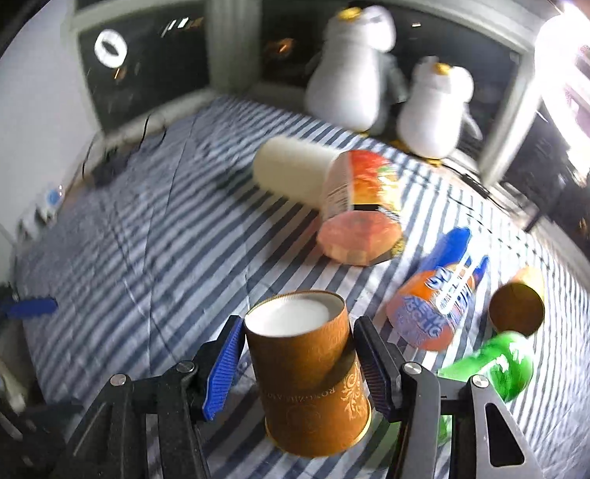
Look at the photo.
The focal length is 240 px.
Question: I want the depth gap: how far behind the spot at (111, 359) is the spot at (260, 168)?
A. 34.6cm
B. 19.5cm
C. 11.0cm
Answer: C. 11.0cm

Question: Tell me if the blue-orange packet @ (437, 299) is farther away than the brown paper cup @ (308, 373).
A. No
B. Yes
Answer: B. Yes

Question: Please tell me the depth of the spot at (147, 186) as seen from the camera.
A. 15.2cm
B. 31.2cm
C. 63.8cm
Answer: B. 31.2cm

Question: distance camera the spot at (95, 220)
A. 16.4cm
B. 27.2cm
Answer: B. 27.2cm

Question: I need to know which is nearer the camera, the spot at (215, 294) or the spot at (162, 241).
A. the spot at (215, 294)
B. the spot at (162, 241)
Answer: A. the spot at (215, 294)

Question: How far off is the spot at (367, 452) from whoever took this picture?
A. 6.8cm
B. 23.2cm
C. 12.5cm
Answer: C. 12.5cm

